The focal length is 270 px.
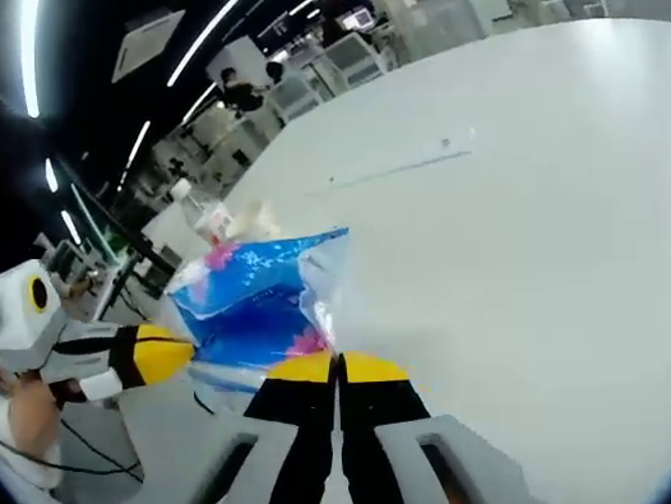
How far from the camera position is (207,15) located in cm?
266.3

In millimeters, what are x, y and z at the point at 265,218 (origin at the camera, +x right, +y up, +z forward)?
(-91, 43, 344)

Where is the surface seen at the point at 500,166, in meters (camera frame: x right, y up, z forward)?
(0.184, 0.091, 0.249)

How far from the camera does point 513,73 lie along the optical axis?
339mm

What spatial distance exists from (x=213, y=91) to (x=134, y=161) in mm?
2147

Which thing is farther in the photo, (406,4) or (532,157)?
(406,4)

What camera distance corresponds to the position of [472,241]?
22.2 cm

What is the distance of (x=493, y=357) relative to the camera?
154mm

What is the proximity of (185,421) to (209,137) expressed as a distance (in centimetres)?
534.6

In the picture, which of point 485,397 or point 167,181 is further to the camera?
point 167,181

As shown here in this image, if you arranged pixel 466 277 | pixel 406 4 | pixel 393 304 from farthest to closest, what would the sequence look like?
pixel 406 4, pixel 393 304, pixel 466 277

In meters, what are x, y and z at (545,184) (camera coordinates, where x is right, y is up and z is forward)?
(0.206, 0.061, 0.200)

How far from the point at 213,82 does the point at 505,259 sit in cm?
596.4

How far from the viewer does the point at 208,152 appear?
4.70 meters

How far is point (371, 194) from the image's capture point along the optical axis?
0.36m

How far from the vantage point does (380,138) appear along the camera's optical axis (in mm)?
456

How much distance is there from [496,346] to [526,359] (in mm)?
25

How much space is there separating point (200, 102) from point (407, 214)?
18.833ft

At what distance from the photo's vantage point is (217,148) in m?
4.36

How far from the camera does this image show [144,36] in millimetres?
1748

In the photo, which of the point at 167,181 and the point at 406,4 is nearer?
the point at 406,4

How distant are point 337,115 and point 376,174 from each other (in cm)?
44.4

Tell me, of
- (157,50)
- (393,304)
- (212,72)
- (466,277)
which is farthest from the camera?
(212,72)
